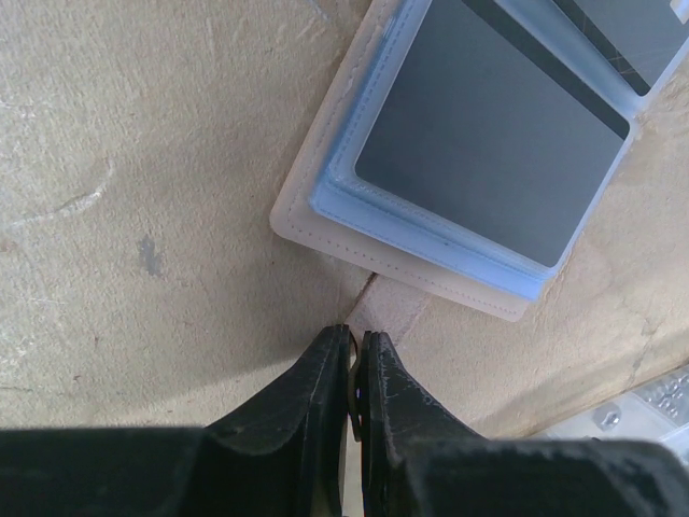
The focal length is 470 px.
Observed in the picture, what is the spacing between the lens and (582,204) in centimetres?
15.1

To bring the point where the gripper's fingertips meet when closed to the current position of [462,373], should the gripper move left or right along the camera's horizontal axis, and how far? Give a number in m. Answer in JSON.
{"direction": "right", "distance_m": 0.043}

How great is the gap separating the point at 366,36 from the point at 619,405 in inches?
8.69

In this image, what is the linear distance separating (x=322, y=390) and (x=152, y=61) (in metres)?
0.079

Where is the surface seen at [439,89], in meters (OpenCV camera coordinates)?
(0.025, -0.044, 0.120)

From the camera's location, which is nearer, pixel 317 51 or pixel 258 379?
pixel 317 51

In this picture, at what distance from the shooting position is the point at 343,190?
12.4 centimetres

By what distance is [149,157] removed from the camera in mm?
112

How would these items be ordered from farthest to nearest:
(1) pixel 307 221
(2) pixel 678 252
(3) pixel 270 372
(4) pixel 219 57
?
(2) pixel 678 252 → (3) pixel 270 372 → (1) pixel 307 221 → (4) pixel 219 57

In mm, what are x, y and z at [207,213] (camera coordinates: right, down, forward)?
(-35, -11, 122)

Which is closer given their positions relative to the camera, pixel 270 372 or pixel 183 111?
pixel 183 111

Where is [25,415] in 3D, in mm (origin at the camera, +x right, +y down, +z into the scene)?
(-83, 41, 127)

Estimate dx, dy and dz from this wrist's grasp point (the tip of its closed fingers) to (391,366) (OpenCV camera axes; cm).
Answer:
(0.6, 0.0, -4.3)

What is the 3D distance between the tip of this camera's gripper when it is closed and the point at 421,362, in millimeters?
37

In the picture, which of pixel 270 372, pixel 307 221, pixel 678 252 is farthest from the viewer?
pixel 678 252

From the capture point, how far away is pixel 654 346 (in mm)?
228

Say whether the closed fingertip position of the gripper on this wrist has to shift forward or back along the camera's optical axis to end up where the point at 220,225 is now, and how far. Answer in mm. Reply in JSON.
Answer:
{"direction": "back", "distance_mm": 24}

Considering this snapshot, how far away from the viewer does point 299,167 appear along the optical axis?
4.82 inches

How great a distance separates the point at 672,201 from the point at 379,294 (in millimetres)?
138

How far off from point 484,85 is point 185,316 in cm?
10.3

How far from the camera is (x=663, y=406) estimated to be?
223 mm

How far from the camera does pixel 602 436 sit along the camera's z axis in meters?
0.213

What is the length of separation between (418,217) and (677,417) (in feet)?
0.614

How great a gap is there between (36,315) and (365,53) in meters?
0.103

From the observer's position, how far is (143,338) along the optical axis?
130 mm

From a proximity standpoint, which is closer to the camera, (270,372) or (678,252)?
(270,372)

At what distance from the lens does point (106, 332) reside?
12.5cm
